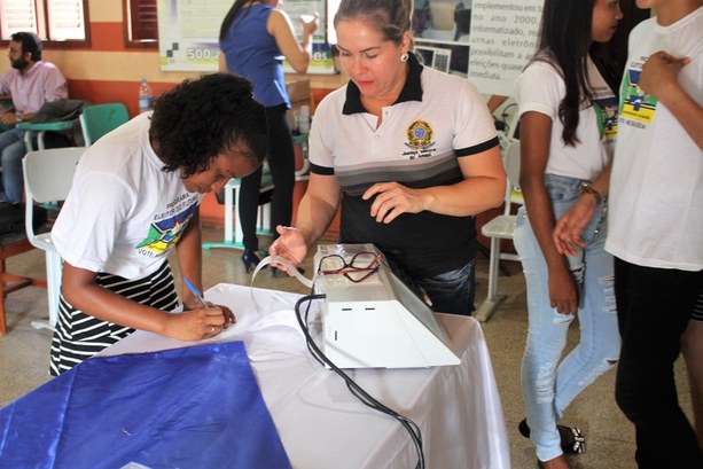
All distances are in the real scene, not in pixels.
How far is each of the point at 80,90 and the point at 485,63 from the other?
2871mm

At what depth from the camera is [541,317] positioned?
1801 millimetres

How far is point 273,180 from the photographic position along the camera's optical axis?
3.59 metres

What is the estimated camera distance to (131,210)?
1.34m

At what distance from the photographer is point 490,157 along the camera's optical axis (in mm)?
1434

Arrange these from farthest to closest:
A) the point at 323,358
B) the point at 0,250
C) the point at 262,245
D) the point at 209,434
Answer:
the point at 262,245
the point at 0,250
the point at 323,358
the point at 209,434

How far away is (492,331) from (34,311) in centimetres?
210

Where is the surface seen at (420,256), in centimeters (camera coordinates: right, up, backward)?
(15, -5, -151)

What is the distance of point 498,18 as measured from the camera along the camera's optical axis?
3473 millimetres

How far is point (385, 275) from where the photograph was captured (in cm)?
128

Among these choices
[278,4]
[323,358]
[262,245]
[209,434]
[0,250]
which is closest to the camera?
[209,434]

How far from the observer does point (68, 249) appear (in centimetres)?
128

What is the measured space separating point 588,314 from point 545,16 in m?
0.74

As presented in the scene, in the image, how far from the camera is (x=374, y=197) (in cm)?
149

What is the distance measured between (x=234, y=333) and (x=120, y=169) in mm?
380

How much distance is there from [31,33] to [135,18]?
0.73 metres

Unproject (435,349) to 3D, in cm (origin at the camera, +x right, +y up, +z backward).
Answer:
(14, -20, -120)

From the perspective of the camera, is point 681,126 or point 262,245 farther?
point 262,245

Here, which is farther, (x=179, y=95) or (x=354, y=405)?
(x=179, y=95)

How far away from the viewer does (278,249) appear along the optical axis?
1.42 metres

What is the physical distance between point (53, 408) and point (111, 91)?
3.99 metres

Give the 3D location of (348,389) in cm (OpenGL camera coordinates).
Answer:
(-1, -26, -115)

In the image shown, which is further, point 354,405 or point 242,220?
point 242,220
